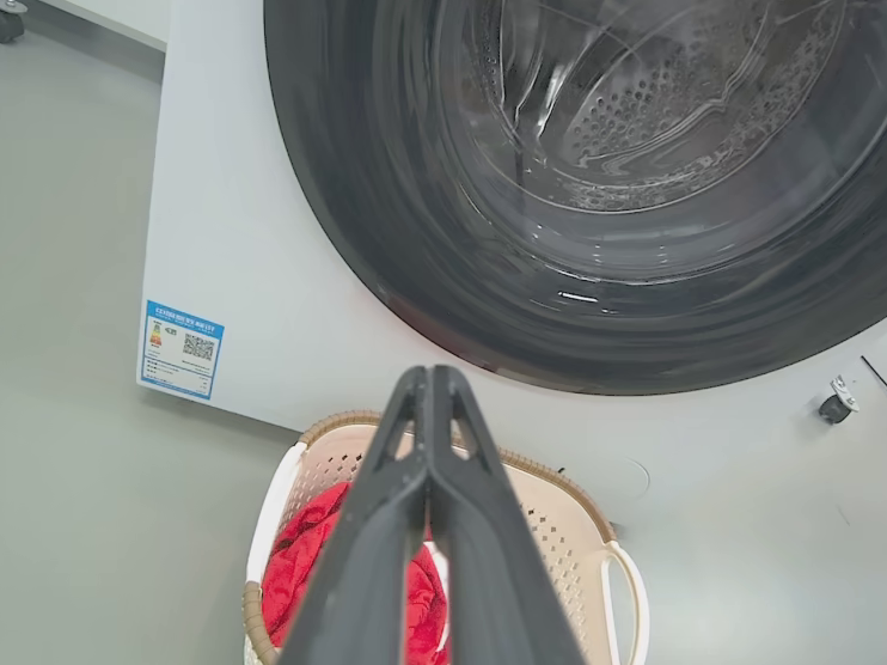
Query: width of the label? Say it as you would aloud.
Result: seven centimetres
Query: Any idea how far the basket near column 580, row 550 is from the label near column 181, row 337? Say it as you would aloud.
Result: forty-two centimetres
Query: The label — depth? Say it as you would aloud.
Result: fifty-four centimetres
